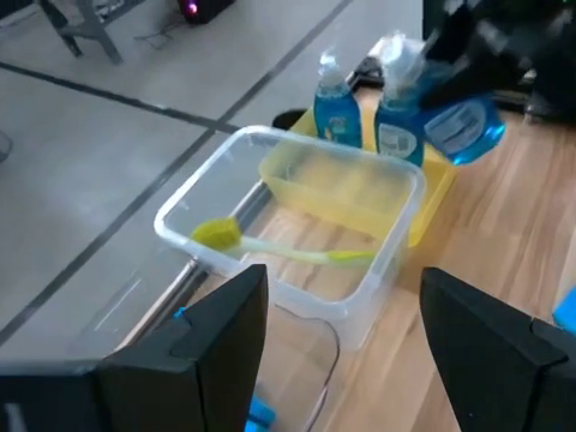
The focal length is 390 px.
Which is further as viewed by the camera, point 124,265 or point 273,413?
point 124,265

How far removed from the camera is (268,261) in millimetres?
550

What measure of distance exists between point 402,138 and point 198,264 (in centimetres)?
33.7

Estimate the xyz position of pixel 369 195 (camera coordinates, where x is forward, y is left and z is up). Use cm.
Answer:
(46.2, -9.8, 2.5)

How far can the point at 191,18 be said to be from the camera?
333.9cm

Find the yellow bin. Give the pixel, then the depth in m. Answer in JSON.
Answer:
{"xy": [337, 192], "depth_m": 0.496}

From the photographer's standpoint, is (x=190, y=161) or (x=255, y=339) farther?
(x=190, y=161)

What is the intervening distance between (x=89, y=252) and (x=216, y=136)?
0.910 meters

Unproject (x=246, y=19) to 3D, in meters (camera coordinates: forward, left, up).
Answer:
(3.245, 0.336, 1.623)

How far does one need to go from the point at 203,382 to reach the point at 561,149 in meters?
0.653

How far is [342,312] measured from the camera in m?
0.312

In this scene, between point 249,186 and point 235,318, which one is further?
point 249,186

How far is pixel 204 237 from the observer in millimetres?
452

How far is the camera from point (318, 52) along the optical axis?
2666mm

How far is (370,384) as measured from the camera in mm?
410

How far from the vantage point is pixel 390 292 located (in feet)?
1.547

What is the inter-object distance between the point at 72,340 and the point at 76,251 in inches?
19.17

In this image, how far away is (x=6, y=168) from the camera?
2560 millimetres
